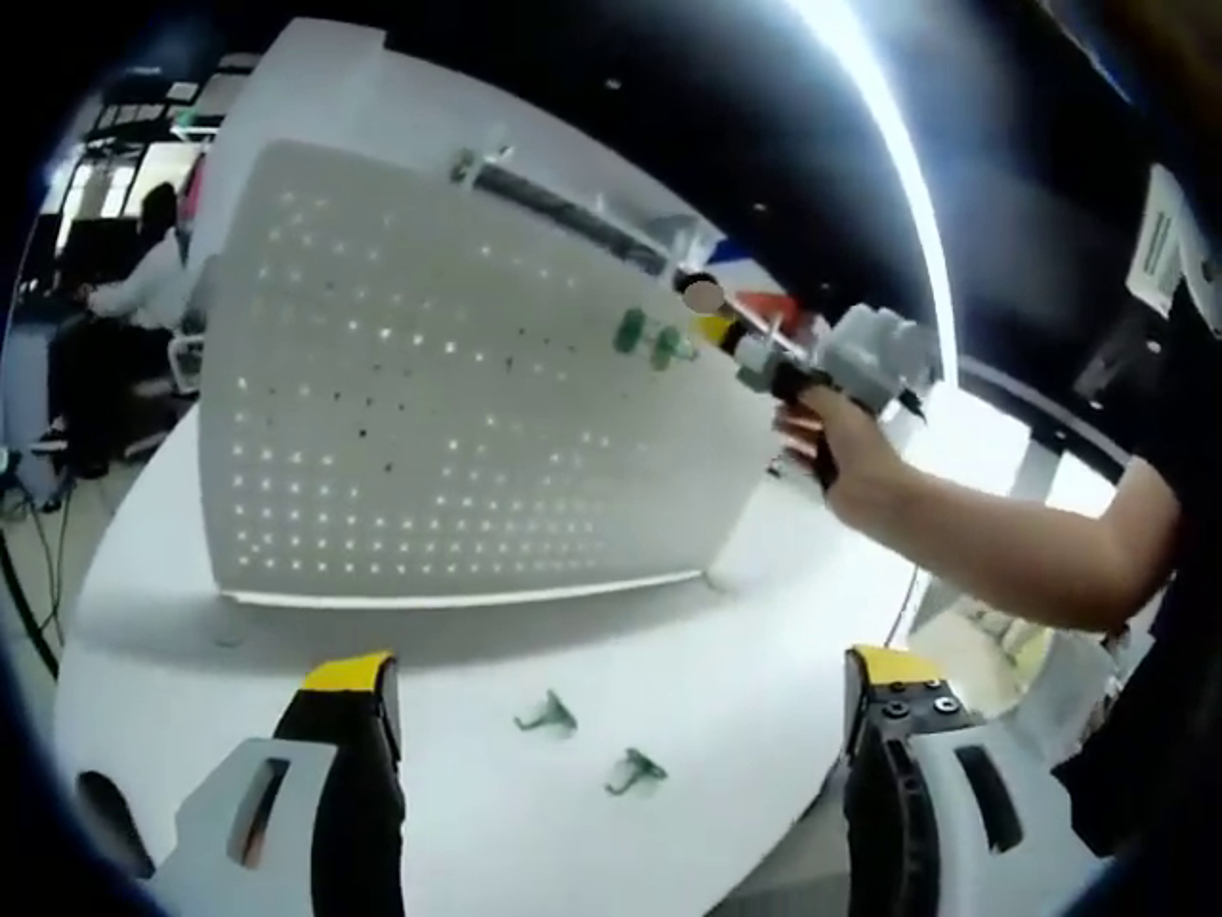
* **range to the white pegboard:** 0.271 m
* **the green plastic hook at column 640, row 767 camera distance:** 0.277 m
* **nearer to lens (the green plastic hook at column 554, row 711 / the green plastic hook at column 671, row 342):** The green plastic hook at column 554, row 711
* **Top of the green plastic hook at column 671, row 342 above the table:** 0.328 m
